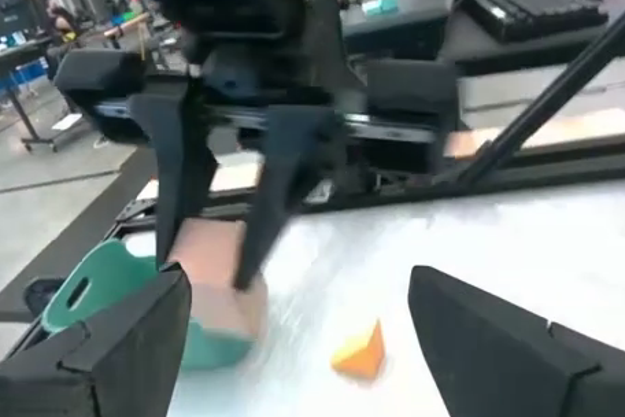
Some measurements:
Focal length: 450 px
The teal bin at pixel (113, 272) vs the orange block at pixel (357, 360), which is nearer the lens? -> orange block
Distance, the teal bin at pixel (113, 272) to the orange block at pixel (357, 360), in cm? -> 31.0
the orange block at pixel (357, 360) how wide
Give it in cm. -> 4.5
